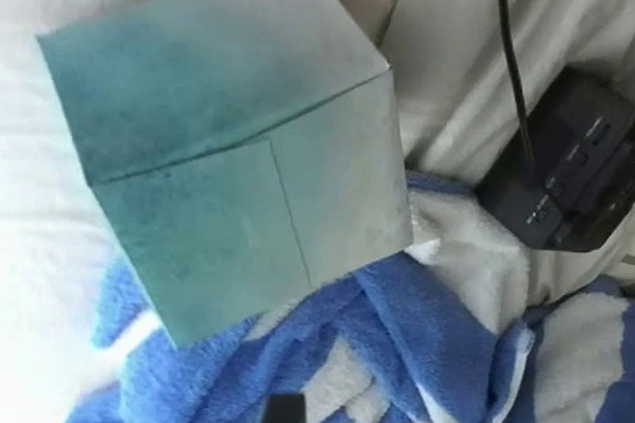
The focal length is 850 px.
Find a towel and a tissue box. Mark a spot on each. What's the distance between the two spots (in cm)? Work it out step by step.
Towel: at (457, 384), depth ≈ 58.4 cm
Tissue box: at (225, 84), depth ≈ 33.3 cm
Offset in the image plane ≈ 17.8 cm
Depth offset = 58.4 − 33.3 = 25.1 cm
Straight-line distance = √(offset in the image plane² + depth offset²) = √(17.8² + 25.1²) = 30.8 cm
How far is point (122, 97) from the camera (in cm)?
33.5
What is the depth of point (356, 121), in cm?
33.7
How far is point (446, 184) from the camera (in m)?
0.503
